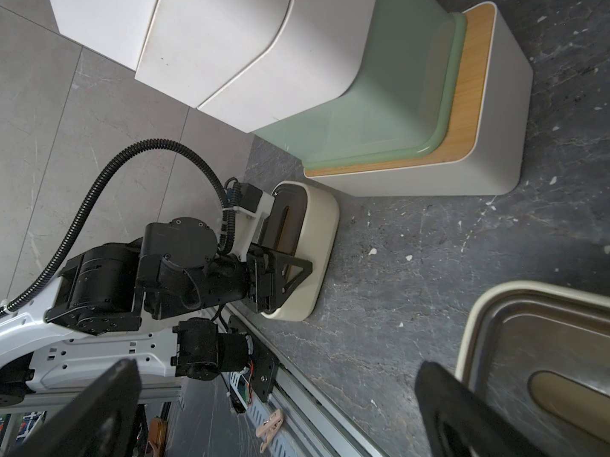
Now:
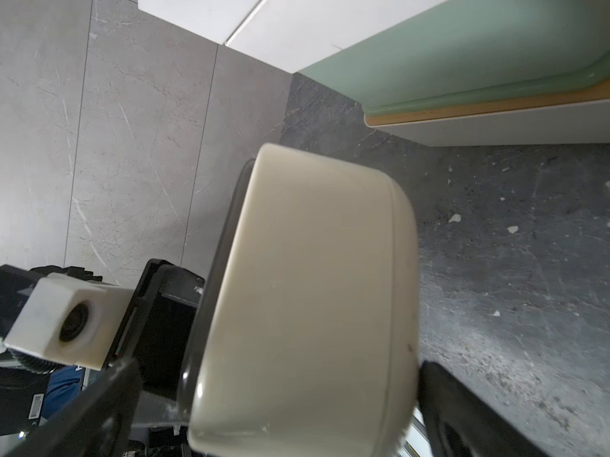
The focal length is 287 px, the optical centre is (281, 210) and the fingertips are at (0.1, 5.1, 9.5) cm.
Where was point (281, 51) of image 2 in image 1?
[237, 117]
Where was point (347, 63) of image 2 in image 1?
[285, 130]
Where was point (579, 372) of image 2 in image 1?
[452, 362]
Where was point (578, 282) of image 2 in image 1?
[448, 293]
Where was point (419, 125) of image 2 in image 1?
[340, 177]
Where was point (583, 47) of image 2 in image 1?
[414, 134]
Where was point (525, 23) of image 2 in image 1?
[378, 117]
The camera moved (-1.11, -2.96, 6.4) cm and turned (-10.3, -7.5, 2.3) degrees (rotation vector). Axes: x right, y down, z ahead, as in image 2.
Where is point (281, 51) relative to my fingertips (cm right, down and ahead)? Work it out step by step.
In image 1: (237, 117)
Lens distortion: small, but non-square pixels can throw off triangulation
Depth by eye ~ 20.2 cm
Right of the camera ~ 0.0 cm
Down from the camera ~ -10.5 cm
From the fingertips = (right, down, depth) - fingertips = (0.0, -10.5, 20.2) - (0.1, 5.1, 9.5) = (-0.1, -15.6, 10.7) cm
If I closed now, would that point be between the fingertips? no
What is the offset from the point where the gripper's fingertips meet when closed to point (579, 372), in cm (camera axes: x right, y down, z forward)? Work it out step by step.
In image 1: (452, 362)
Lens distortion: small
Without the rotation = (452, 362) rotated by (10.3, 7.5, -2.3) degrees = (497, 304)
Disparity in x = 497 - 579 = -82 px
Pixels from centre = 497 - 281 = 216 px
Depth = (focal length * move right - pixels from centre * move ahead) / disparity = (287 * (-1.11) - 216 * 6.4) / (-82) = (-318.57 - 1382.4) / (-82) = -1700.97 / (-82) = 20.7 cm
Right of the camera ~ 21.6 cm
Down from the camera ~ 10.9 cm
From the fingertips = (right, down, depth) - fingertips = (21.6, 10.9, 20.7) - (0.1, 5.1, 9.5) = (21.5, 5.8, 11.2) cm
If I closed now, would that point be between the fingertips? no
